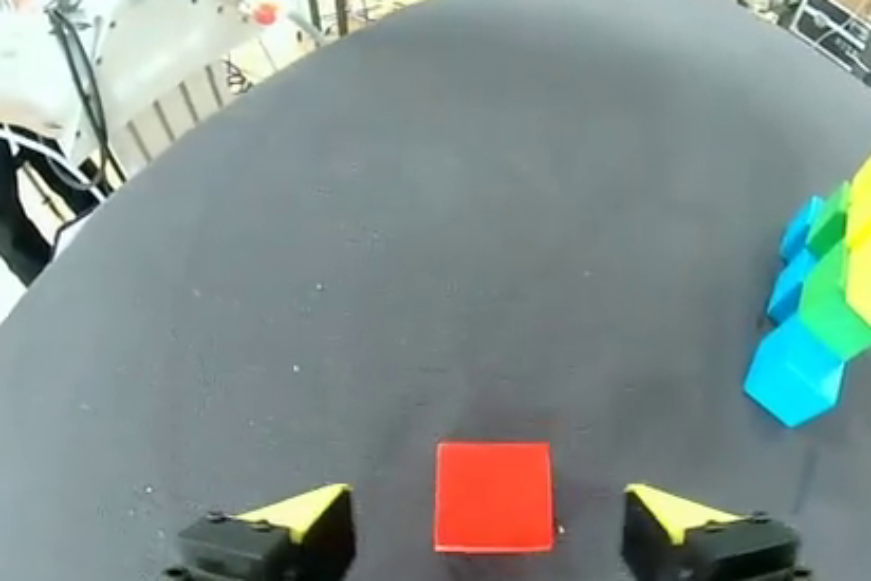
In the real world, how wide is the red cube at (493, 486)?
3.0 cm

